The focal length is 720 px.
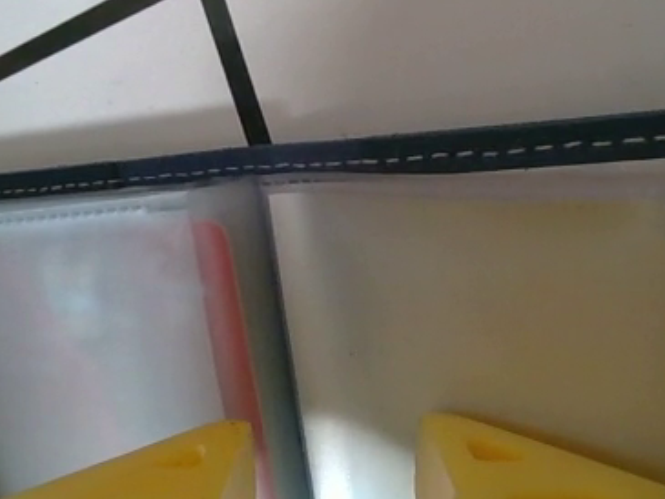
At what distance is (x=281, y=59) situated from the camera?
0.099 meters

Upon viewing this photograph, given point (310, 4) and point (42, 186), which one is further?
point (42, 186)

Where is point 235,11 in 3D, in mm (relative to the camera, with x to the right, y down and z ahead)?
(-14, -34, 100)

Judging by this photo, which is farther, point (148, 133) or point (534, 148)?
point (148, 133)

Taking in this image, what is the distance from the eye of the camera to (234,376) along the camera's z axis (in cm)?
10.0

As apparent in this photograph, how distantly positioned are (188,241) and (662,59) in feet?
0.204

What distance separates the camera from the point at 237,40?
0.101 m

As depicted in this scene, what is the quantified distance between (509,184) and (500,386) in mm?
25

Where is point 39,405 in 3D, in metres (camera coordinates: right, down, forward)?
(-0.048, 0.025, 0.119)

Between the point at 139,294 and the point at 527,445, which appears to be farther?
the point at 139,294

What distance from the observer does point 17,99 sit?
0.398ft

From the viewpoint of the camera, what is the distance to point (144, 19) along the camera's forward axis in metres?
0.106

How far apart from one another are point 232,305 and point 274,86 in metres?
0.031

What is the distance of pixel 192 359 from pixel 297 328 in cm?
1.5

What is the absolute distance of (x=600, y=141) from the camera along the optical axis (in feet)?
0.266

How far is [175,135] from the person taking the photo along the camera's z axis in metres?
0.110

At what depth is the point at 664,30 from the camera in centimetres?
7.9

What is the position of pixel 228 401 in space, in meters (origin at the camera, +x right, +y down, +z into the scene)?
(-0.014, 0.021, 0.101)

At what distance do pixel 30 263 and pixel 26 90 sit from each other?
0.032 metres

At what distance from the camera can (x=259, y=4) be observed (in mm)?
98

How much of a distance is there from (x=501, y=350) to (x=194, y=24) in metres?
0.063
